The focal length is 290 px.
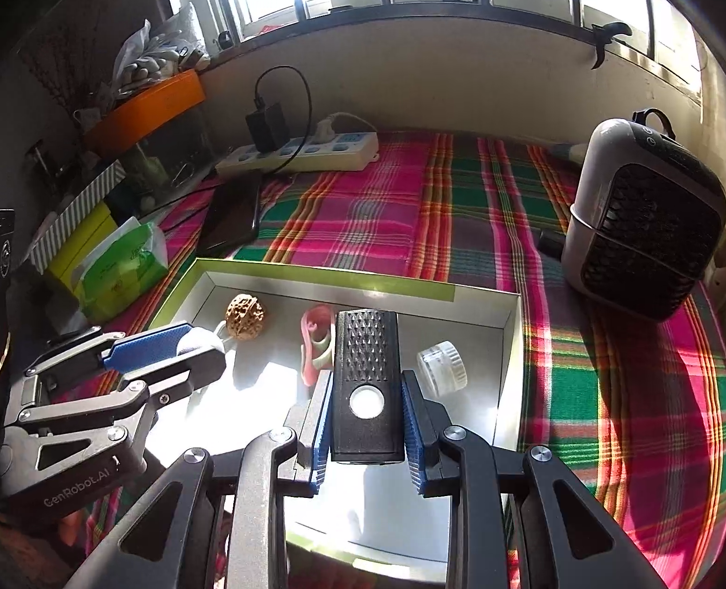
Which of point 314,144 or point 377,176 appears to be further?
point 314,144

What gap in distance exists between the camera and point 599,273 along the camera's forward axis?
14.4 cm

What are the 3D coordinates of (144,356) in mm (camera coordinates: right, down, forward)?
(-119, 32, 121)

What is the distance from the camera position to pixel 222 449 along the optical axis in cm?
14.5

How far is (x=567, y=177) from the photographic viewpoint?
0.276m

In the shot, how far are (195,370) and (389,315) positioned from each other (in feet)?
0.304

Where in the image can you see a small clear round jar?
(441, 368)

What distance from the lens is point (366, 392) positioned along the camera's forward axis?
106mm

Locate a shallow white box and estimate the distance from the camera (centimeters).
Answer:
(506, 367), 14.2 centimeters

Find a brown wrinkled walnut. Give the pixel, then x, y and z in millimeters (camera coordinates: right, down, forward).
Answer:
[244,317], at (-78, 15, 178)

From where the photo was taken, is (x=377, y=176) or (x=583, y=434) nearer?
(x=583, y=434)

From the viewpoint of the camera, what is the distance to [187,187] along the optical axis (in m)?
0.434

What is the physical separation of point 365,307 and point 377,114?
1.192 feet

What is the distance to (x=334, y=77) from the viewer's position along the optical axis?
36.1 cm

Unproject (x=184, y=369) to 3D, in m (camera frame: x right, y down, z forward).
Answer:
(-0.081, 0.033, 0.108)

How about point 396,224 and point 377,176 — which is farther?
point 377,176

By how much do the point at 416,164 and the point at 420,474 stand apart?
335mm

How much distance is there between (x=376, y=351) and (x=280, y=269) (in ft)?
0.341

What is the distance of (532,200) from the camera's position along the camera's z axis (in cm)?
25.4

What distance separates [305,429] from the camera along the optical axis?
0.265ft
